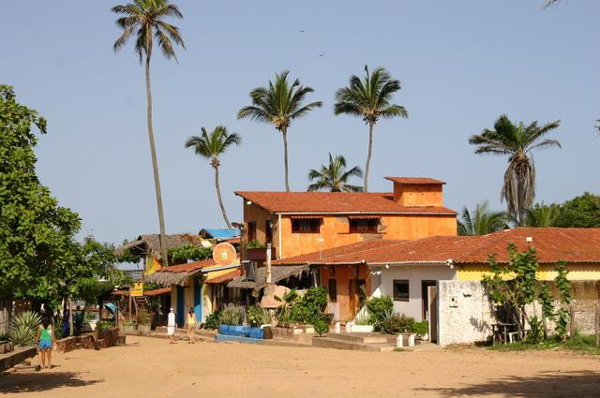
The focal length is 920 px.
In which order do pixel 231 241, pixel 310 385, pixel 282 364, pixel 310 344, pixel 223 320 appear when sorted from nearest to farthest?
pixel 310 385 → pixel 282 364 → pixel 310 344 → pixel 223 320 → pixel 231 241

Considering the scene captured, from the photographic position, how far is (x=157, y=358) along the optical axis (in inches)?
1213

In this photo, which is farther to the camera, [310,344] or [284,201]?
[284,201]

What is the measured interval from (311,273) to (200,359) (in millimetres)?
13264

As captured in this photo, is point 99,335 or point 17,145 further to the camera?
point 99,335

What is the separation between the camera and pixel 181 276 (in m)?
50.9

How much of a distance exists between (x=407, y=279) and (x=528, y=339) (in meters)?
6.62

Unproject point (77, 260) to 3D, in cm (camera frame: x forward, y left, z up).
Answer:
(3481, 839, -233)

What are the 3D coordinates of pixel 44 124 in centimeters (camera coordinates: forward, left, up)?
(2120, 586, 172)

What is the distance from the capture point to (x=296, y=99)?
65750 millimetres

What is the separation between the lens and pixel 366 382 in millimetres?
20406

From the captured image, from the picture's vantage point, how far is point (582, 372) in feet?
68.6

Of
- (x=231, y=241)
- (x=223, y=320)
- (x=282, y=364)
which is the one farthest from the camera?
(x=231, y=241)

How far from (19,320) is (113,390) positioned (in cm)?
1324

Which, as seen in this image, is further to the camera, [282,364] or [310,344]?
[310,344]

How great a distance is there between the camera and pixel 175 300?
192 feet

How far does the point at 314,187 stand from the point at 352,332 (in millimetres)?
41222

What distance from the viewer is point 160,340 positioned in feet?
147

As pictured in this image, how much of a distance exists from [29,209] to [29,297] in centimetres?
1655

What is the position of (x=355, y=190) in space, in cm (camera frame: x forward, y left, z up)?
(7444, -449, 68)

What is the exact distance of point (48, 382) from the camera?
2302 centimetres

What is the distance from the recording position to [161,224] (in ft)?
200

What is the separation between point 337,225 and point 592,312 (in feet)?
66.9
